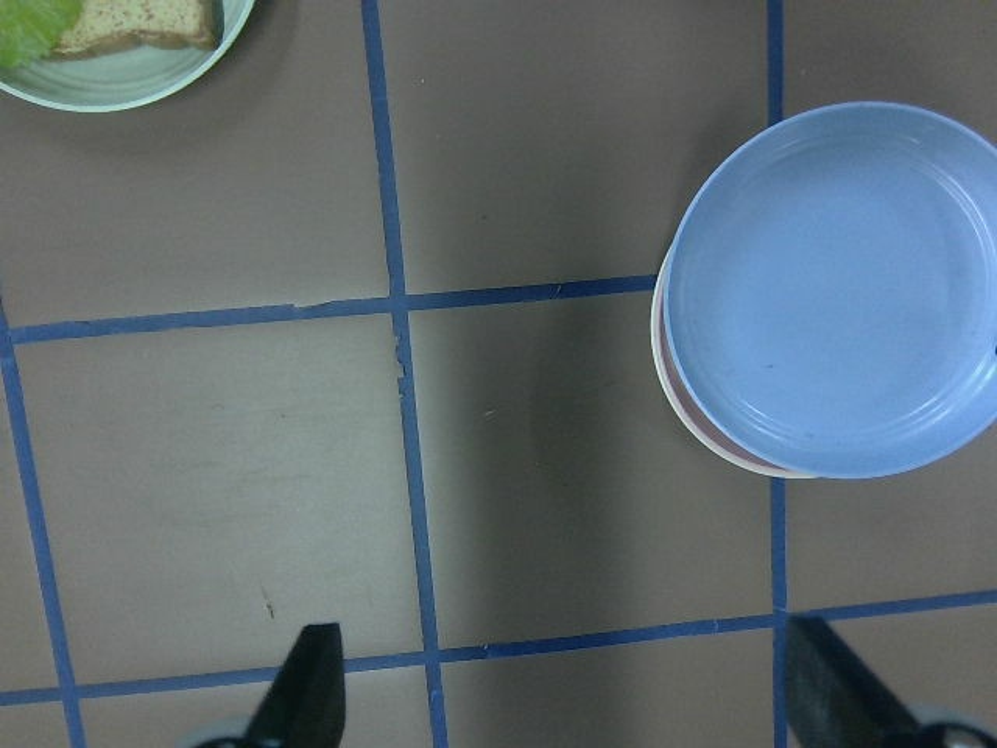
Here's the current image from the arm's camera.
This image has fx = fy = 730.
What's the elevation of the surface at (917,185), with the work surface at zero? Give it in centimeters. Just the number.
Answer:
2.5
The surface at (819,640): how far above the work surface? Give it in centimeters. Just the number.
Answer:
35.1
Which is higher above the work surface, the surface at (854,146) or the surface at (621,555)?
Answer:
surface at (854,146)
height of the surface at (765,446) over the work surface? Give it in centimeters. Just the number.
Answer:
2.2
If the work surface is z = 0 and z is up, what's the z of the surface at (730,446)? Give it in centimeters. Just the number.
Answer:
1.6
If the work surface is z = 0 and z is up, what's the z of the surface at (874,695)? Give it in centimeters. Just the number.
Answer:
36.6
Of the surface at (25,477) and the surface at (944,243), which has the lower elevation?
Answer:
surface at (25,477)
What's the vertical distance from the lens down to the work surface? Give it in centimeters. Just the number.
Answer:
46.1
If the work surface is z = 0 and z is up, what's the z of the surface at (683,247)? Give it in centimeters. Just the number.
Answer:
2.3
